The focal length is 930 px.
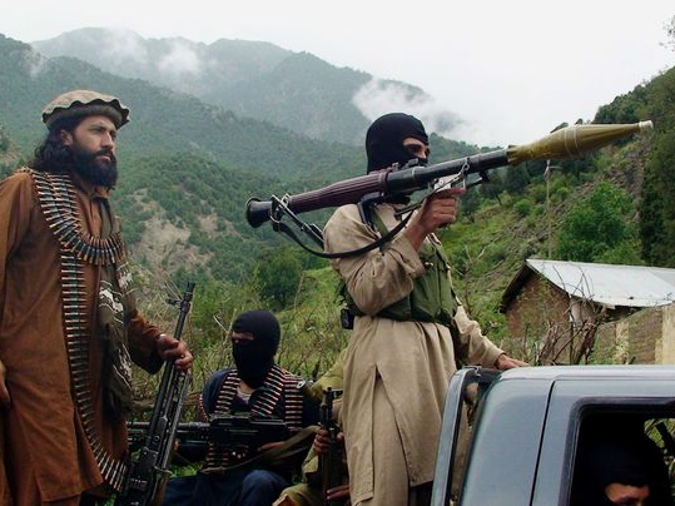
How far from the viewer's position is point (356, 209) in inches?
137

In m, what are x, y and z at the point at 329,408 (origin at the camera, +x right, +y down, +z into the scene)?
(-0.03, 0.59, 3.54)

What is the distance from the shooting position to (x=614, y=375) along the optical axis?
78.7 inches

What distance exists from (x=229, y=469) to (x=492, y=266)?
1341 inches

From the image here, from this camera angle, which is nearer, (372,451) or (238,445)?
(372,451)

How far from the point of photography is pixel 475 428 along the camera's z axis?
2026 millimetres

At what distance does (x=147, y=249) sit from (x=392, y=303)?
175 feet

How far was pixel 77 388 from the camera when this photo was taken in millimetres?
3662

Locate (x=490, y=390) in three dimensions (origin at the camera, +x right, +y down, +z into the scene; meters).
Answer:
(0.34, 0.30, 2.06)

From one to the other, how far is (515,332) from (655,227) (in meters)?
39.7

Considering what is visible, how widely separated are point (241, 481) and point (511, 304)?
12071mm

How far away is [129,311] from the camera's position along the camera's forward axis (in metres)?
4.04

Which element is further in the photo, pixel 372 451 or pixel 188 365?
pixel 188 365

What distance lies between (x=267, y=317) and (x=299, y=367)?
193 centimetres

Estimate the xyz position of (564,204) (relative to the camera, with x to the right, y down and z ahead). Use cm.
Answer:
(1208, -257, 5012)

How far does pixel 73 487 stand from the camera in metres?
3.47

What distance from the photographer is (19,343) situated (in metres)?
3.54

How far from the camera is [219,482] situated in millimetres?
4315

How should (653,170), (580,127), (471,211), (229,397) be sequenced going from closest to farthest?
(580,127) → (229,397) → (653,170) → (471,211)

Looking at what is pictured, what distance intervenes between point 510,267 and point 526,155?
35091mm

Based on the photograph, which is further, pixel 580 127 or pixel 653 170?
pixel 653 170

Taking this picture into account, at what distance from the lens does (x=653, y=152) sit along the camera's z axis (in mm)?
43963

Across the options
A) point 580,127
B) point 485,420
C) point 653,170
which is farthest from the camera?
point 653,170
